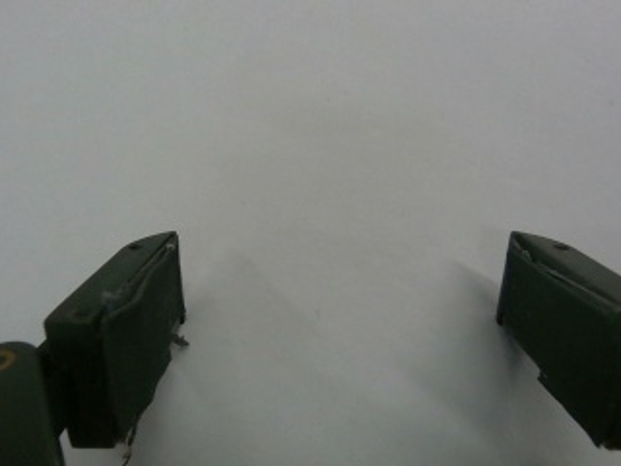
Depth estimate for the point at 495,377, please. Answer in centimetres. 10 centimetres, roughly.
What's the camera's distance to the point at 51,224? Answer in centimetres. Maybe 12 centimetres.
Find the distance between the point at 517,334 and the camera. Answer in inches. 4 inches.
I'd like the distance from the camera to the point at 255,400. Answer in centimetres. Close to 10 centimetres.
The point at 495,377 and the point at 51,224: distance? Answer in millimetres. 123 millimetres or so.
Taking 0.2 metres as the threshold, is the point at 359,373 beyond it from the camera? no
